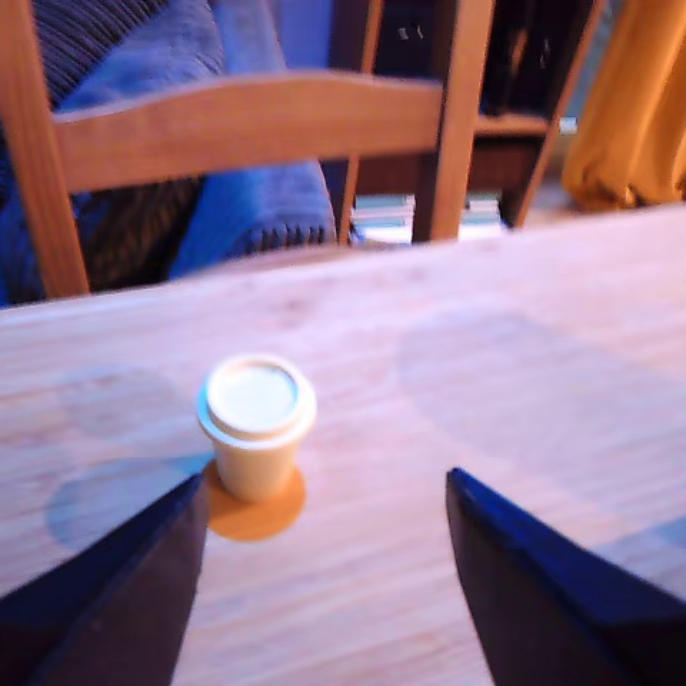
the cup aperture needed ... 3.4 cm
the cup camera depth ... 19.6 cm
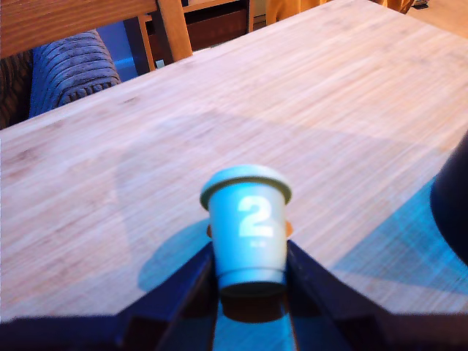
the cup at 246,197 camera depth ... 11.1 cm
